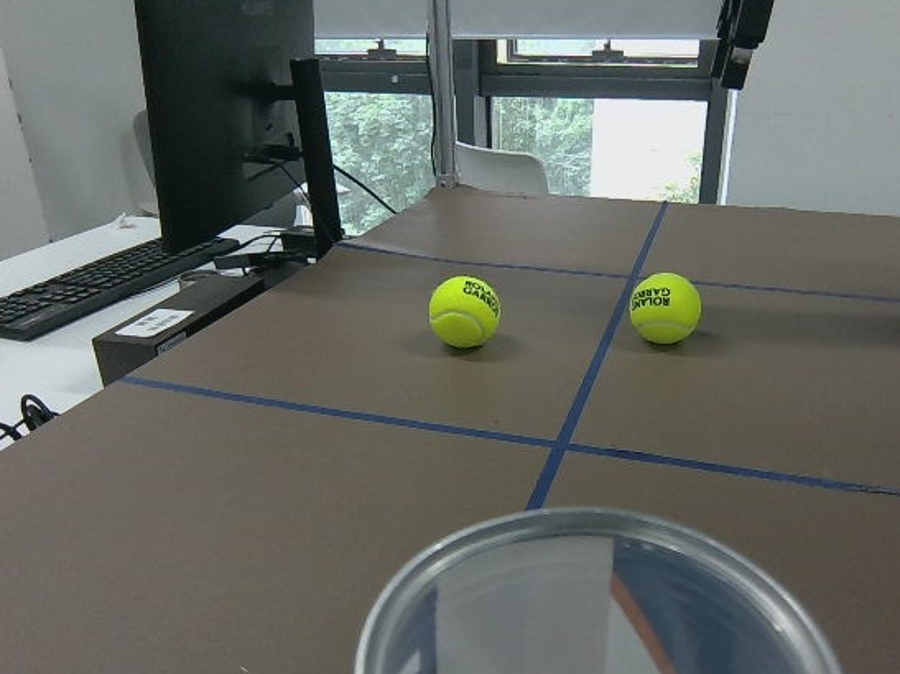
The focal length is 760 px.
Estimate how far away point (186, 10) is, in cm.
85.4
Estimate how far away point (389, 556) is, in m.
0.465
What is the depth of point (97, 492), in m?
0.524
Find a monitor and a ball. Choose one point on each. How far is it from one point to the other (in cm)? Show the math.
Monitor: pixel (232, 79), depth ≈ 97.2 cm
Ball: pixel (463, 308), depth ≈ 70.8 cm
Gap across the image ≈ 44.0 cm
Depth gap = 97.2 - 70.8 = 26.4 cm
Straight-line distance = √(gap across the image² + depth gap²) = √(44.0² + 26.4²) = 51.3 cm
